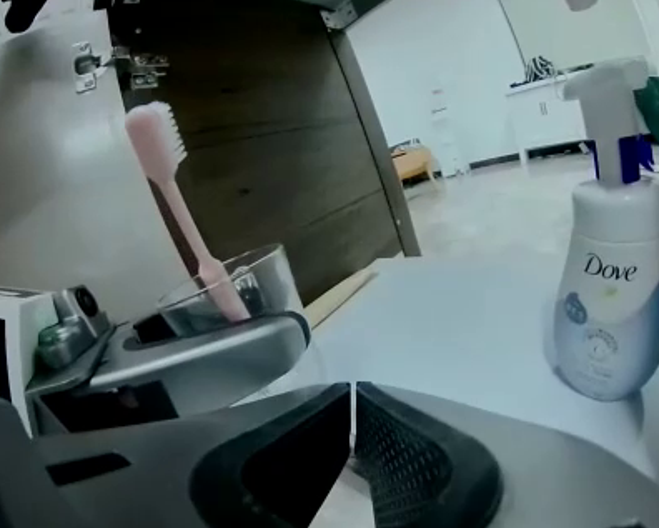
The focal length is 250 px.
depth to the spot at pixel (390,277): 361 millimeters
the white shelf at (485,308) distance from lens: 217 millimeters
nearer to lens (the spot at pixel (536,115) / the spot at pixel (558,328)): the spot at pixel (558,328)
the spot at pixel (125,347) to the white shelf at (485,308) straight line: 276 millimeters
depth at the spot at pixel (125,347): 105 millimeters
